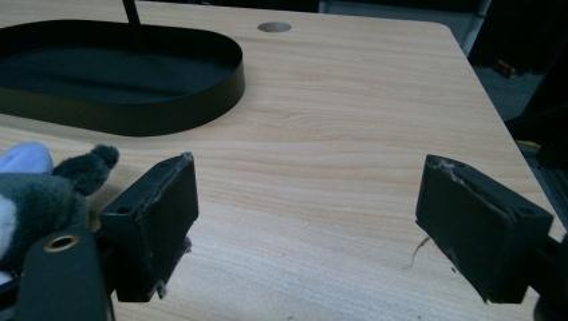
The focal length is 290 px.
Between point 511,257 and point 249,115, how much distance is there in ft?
0.679

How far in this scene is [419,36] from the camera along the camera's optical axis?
0.396 m

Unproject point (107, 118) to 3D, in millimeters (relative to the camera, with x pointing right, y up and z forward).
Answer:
(-130, 32, 215)

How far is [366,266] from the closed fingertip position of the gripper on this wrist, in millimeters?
65

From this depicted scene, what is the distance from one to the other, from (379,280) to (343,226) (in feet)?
0.111

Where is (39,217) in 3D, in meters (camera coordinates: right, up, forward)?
(-0.099, -0.023, 0.117)

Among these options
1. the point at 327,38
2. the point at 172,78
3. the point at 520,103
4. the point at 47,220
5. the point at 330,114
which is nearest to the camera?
the point at 47,220

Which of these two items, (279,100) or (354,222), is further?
(279,100)

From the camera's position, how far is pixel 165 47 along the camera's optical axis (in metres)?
0.330

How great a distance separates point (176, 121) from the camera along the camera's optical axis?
0.726ft

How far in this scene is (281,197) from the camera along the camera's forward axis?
18.0 cm

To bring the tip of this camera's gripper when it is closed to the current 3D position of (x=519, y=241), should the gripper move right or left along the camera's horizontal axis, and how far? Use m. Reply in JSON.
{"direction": "right", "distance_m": 0.043}

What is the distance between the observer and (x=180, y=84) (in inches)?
11.11

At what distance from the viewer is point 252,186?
0.187 metres

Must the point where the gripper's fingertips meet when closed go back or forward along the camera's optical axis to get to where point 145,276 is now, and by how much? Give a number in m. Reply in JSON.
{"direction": "back", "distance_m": 0.045}

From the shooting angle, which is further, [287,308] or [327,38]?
[327,38]

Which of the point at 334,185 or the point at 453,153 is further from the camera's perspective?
the point at 453,153

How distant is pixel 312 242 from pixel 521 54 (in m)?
2.110

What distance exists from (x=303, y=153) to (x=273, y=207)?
54mm

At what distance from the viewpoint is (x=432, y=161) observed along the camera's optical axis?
9.0 cm

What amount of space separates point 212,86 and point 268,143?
63mm

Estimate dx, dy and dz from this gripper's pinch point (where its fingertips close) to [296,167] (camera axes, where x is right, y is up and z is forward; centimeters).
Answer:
(0.1, 0.4, 8.7)

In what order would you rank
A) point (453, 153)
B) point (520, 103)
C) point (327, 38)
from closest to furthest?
1. point (453, 153)
2. point (327, 38)
3. point (520, 103)

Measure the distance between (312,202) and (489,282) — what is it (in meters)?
0.112

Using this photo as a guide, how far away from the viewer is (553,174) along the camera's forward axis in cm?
104.9

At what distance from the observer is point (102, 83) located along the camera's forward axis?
284mm

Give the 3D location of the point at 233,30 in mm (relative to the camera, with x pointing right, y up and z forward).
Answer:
(-69, 186, 410)
